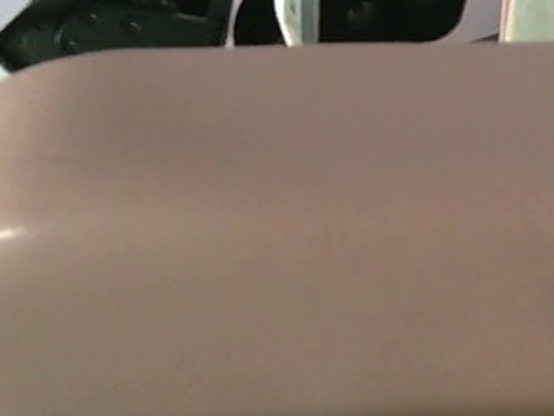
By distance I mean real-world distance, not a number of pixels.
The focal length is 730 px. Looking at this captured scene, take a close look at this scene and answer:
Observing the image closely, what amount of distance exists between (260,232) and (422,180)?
11 mm

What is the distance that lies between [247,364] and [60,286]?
0.046 ft

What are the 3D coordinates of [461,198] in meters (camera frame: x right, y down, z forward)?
(0.012, -0.001, 0.045)

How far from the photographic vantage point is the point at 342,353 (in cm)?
5.2

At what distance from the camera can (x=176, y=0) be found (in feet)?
0.842

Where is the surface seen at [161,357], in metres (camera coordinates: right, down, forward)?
(-0.008, 0.010, 0.053)

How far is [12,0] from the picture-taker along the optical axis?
71.4cm

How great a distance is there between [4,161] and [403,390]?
1.27 inches

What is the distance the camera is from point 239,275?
4.8 cm

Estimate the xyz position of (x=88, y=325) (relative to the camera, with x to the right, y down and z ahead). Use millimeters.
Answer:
(-12, 8, 51)

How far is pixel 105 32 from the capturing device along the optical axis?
0.258 meters

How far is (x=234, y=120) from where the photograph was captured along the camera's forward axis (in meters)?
0.049

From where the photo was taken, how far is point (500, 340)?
5.0 centimetres

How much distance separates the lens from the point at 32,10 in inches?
10.32

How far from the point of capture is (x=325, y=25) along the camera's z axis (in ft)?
0.529

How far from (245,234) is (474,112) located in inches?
0.68
